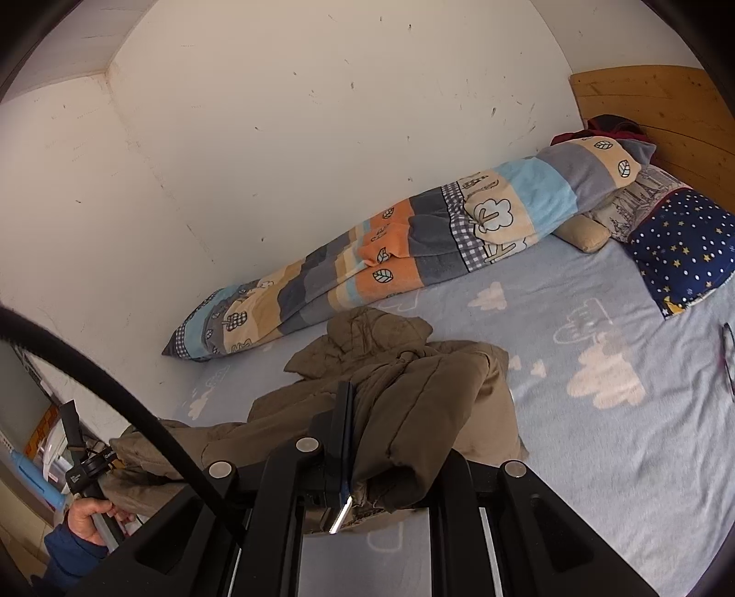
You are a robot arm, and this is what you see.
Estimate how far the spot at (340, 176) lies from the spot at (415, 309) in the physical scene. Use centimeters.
67.9 cm.
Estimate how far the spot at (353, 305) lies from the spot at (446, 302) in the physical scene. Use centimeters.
26.9 cm.
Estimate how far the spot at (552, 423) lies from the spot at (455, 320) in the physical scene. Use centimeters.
31.5 cm.
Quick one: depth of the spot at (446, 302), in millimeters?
632 mm.
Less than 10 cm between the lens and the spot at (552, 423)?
Nope.
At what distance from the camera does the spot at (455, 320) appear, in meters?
0.572 m.
